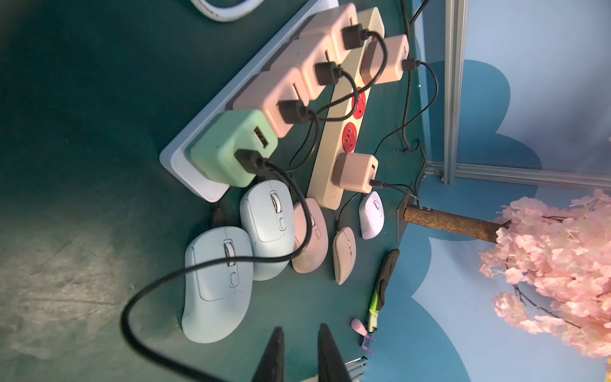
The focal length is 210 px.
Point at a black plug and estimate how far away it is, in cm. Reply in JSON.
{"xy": [327, 72], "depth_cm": 14.3}
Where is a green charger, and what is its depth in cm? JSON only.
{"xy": [242, 129], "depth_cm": 11.9}
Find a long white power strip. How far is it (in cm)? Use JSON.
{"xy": [207, 188], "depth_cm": 15.5}
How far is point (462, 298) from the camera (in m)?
0.66
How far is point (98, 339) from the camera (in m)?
0.15
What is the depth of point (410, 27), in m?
0.41
